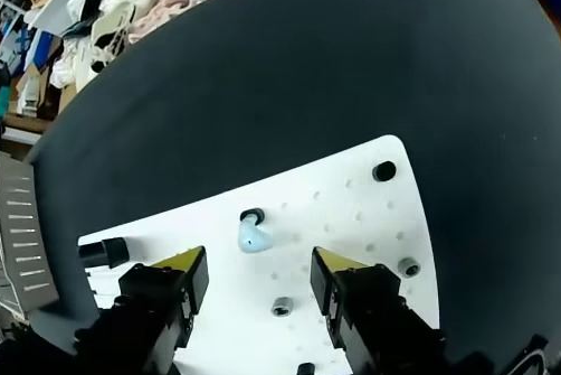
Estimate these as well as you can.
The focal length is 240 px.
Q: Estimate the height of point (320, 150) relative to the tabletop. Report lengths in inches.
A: 0.0 inches
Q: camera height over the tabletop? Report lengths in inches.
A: 5.7 inches
